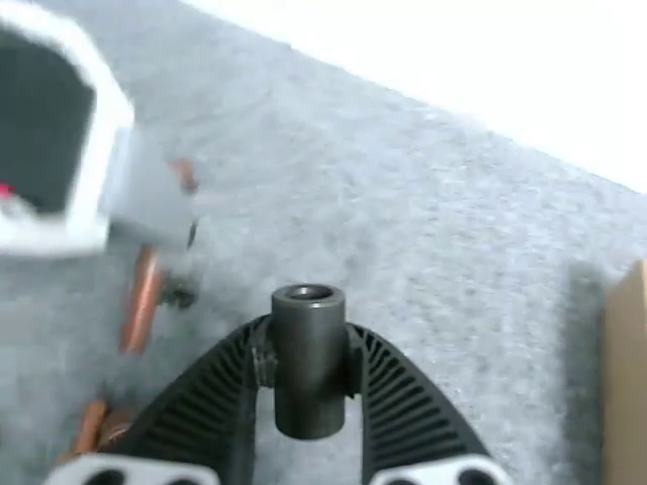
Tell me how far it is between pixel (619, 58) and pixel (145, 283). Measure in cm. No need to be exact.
37 cm
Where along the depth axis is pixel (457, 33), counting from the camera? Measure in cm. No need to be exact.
38 cm
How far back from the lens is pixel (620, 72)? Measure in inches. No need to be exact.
14 in
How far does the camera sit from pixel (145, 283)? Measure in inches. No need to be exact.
6 in
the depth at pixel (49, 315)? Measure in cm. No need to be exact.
20 cm
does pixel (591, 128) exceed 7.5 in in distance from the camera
yep
